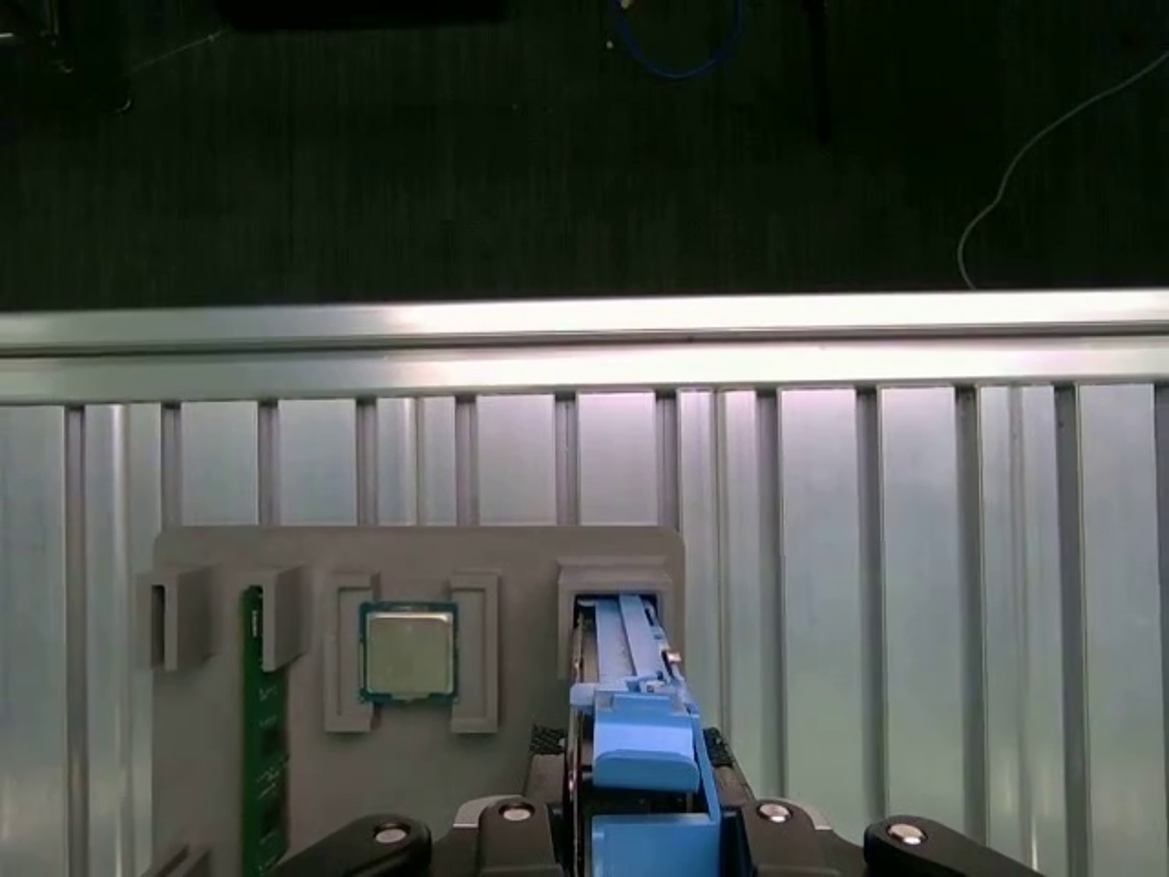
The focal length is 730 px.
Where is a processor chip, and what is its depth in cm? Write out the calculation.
Position in the image: (408, 638)
Edges: (408, 603), (408, 700)
Size in pixels = 700 - 603 = 97 px
Actual size ≈ 3.6 cm
Depth = focal length × actual size / size in pixels = 730 × 3.6 / 97 = 27.1 cm
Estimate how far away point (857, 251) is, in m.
1.078
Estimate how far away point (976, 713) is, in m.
0.282
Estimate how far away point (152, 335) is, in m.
0.284
